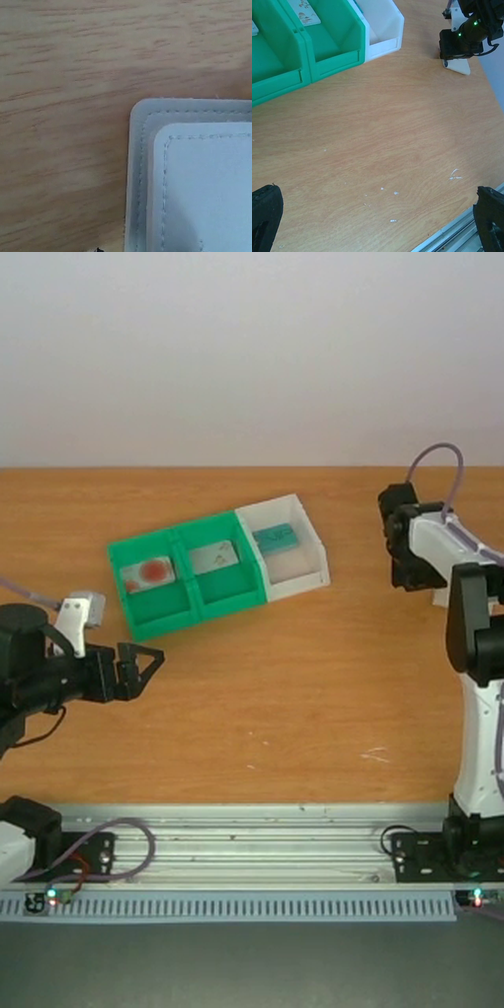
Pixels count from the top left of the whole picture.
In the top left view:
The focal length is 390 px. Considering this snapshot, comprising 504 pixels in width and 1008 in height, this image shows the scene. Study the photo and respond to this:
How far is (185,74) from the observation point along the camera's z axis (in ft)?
0.351

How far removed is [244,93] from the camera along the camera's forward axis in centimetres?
11.7

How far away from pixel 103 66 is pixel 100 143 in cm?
1.9

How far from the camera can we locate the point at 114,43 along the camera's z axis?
3.82 inches

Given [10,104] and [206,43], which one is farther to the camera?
[206,43]

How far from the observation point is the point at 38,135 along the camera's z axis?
92 mm

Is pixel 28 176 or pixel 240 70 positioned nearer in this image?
pixel 28 176

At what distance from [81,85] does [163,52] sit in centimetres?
2.4

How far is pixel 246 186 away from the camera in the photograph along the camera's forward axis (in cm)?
10.0

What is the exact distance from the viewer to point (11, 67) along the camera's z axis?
87 millimetres

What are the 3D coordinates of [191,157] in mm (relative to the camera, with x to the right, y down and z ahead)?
(16, 8, 92)

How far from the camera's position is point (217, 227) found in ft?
0.319

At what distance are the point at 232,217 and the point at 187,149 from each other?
2.4cm

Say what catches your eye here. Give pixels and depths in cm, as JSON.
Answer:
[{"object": "card holder", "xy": [245, 228], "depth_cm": 10.1}]

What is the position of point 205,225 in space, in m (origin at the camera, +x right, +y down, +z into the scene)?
(0.020, 0.025, 0.096)

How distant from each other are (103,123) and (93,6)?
2.8 centimetres

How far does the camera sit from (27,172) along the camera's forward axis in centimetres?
9.1
